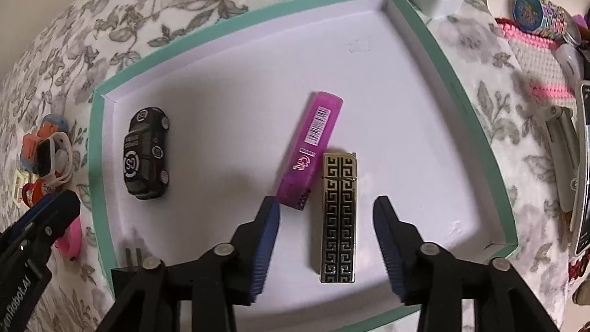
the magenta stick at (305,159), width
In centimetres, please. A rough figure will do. 2 centimeters
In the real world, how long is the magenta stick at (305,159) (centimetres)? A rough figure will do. 8 centimeters
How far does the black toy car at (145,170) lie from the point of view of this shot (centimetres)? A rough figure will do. 14 centimeters
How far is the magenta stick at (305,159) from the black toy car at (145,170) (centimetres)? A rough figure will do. 11 centimeters
